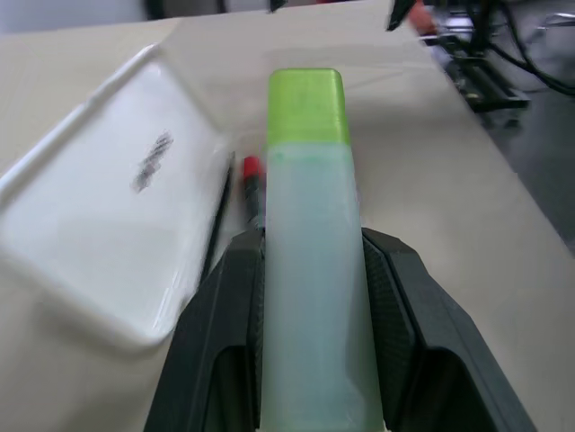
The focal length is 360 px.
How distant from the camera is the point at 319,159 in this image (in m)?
0.099

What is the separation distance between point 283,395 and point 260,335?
0.051ft

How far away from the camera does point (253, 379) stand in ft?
0.199

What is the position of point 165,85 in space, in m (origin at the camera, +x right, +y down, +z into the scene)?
(-0.079, -0.087, 0.232)

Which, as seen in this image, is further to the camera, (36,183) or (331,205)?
(36,183)

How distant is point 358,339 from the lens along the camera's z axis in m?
0.074

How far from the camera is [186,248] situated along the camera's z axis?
0.197 m

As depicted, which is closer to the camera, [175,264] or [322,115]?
[322,115]

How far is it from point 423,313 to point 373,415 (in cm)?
2.4

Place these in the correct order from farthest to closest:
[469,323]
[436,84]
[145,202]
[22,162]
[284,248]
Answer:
1. [436,84]
2. [145,202]
3. [22,162]
4. [284,248]
5. [469,323]

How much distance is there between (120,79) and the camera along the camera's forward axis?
0.190m

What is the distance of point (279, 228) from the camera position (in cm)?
8.9

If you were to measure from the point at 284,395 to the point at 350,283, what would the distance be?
0.027m

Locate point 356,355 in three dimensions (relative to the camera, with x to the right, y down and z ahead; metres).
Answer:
(0.015, 0.029, 0.073)

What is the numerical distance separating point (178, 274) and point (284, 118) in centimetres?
11.3

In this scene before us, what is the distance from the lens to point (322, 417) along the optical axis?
6.9 centimetres

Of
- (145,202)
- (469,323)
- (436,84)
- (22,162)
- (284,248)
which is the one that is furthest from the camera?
(436,84)

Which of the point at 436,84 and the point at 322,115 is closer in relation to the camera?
the point at 322,115

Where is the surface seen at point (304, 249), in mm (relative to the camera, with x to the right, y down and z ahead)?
(4, 8, 84)

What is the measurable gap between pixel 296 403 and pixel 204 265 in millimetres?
134

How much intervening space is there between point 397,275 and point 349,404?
1.07 inches

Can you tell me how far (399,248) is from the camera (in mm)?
77

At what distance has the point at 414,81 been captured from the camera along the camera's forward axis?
357 mm
